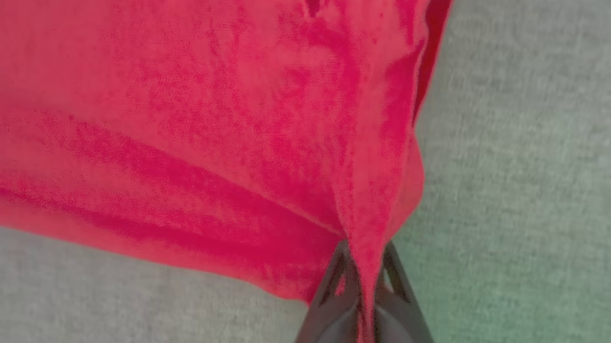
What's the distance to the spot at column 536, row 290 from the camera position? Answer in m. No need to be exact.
Close to 0.09 meters.
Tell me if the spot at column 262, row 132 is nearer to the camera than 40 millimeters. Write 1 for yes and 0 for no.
0
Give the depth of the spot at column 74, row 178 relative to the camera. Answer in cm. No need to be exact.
Estimated at 12 centimeters.
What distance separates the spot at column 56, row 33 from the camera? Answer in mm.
The camera is 116 millimeters from the spot at column 56, row 33.
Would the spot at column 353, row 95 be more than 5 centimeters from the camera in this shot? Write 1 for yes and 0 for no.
1
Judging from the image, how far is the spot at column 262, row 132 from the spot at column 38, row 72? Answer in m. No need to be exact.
About 0.07 meters.
